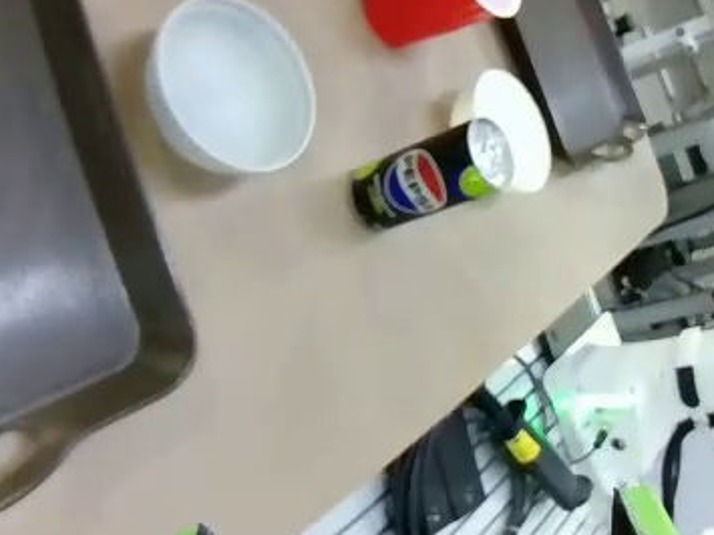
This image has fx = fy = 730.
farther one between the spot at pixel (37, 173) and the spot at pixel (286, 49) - The spot at pixel (286, 49)
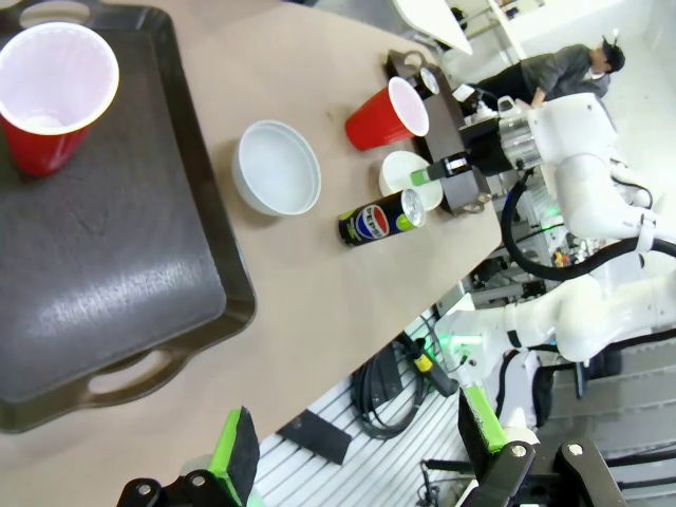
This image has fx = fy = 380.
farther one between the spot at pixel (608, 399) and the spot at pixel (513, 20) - The spot at pixel (513, 20)
